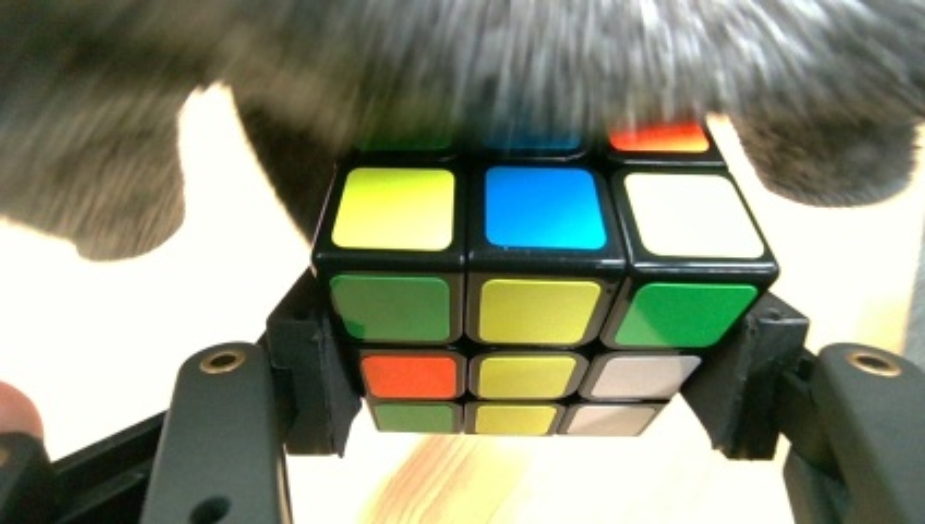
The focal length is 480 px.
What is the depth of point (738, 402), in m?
0.075
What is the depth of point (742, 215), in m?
0.070
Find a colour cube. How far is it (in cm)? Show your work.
Position in the image: (542, 267)
Endpoints: (330, 297), (774, 273)
Apparent span = √((774 − 330)² + (297 − 273)²) = 445 px
Real span ≈ 6.3 cm
Distance from the camera = focal length × real span / apparent span = 480 × 6.3 / 445 = 6.8 cm
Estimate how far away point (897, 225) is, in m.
0.299
